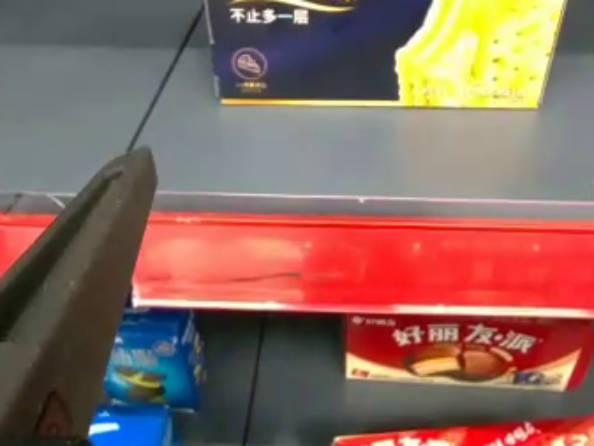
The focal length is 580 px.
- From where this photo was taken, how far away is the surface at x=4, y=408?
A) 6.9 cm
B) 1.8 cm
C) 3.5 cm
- A
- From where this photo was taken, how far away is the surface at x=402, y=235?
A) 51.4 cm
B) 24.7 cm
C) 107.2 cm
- B
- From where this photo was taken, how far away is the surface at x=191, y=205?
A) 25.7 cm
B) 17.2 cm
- A
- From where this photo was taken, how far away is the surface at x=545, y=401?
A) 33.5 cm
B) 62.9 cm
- B
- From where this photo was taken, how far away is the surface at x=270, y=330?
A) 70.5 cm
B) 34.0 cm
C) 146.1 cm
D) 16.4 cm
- A
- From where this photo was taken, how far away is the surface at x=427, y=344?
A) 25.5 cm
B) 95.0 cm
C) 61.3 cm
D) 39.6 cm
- C
